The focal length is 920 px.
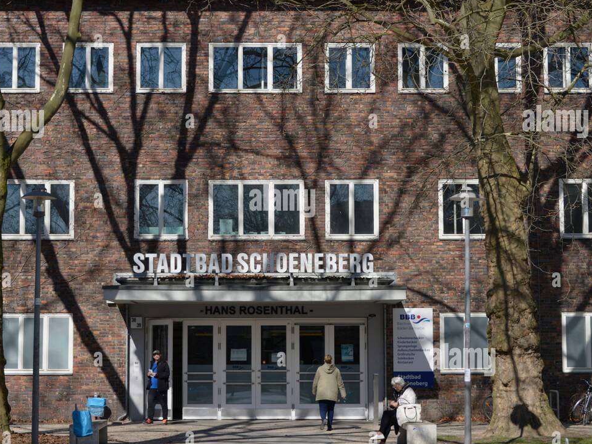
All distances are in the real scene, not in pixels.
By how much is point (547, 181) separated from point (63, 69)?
11860mm

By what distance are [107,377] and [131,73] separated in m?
7.49

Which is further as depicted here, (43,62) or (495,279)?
(43,62)

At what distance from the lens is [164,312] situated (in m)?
22.6

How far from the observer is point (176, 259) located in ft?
72.4

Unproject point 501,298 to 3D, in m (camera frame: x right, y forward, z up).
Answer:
(4.07, 18.33, -1.52)

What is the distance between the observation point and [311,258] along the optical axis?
22361 mm

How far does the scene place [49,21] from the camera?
23.1 m

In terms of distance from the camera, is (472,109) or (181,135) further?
(181,135)

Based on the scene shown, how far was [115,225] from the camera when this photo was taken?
2262 centimetres

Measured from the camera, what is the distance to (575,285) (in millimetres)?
22781

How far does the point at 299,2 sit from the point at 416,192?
5524 mm

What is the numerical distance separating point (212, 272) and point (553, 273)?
833cm

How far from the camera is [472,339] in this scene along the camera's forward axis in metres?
22.7

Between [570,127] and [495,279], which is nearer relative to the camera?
[495,279]

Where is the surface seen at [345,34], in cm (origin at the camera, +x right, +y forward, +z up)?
(124, 2322, 470)

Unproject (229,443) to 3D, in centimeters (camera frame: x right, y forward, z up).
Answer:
(-129, 1782, -428)

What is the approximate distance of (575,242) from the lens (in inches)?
901

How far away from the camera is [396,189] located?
22843mm

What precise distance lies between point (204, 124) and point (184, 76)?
131 centimetres

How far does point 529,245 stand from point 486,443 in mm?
6929
